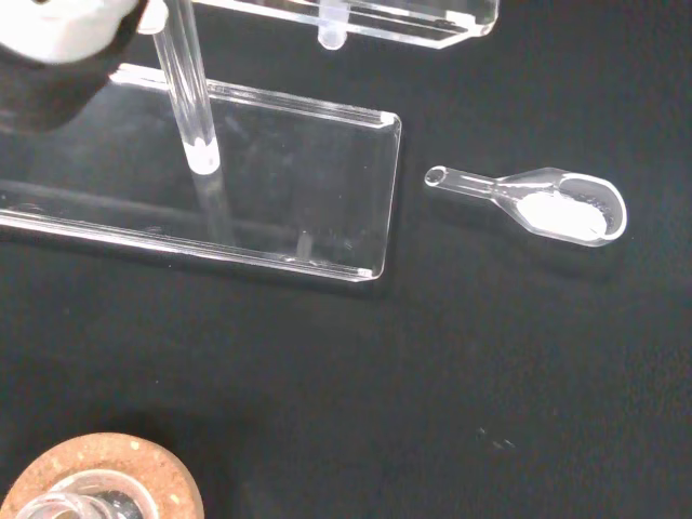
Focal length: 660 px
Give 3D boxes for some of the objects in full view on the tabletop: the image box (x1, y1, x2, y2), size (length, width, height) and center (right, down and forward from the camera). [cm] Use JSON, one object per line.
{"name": "glass weighing scoop", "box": [425, 167, 627, 247], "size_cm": [10.4, 3.2, 2.1], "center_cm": [9.5, -3.2, 34.8]}

